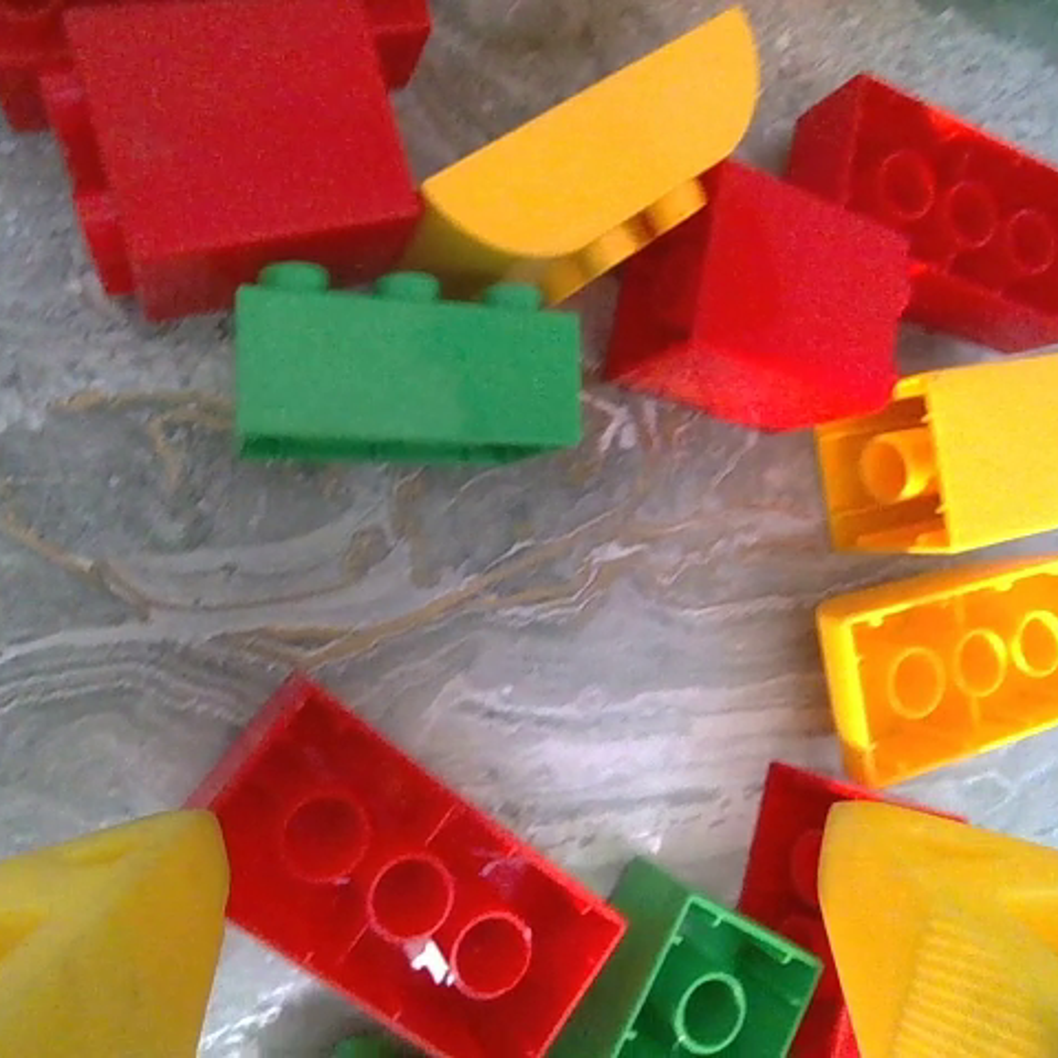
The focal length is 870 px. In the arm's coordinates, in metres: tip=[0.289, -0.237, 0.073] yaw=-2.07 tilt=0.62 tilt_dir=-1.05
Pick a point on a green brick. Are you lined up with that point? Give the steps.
Green brick: at (395, 373)
Going straight down, the gripper lands at: (434, 787)
Offset right in the image ≈ -0.009 m
Offset up in the image ≈ 0.058 m
Image right, in the arm's axes = (cos(yaw), sin(yaw)) = (cos(-2.07), sin(-2.07)) = (-0.479, -0.878)
Image up, in the arm's axes = (-sin(yaw), cos(yaw)) = (0.878, -0.479)
Move = offset right * image right + offset up * image up = -0.009 * (-0.479, -0.878) + 0.058 * (0.878, -0.479) = (0.055, -0.020) m
Target = tip + move = (0.289, -0.237) + (0.055, -0.020) = (0.344, -0.257) m
Length of the move = sqrt(0.055^2 + (-0.020)^2) = 0.059 m
Lined up (within 0.02 m)? 0.059 >= 0.02, so no
